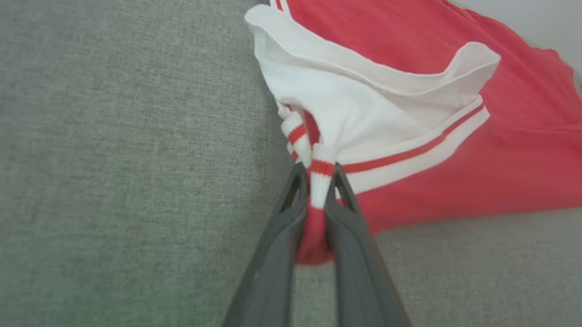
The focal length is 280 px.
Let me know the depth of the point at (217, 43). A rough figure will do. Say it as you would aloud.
fifteen centimetres
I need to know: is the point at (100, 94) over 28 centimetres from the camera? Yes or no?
no
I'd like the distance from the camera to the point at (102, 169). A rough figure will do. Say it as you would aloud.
eleven centimetres
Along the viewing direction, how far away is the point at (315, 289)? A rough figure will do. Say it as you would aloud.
twelve centimetres
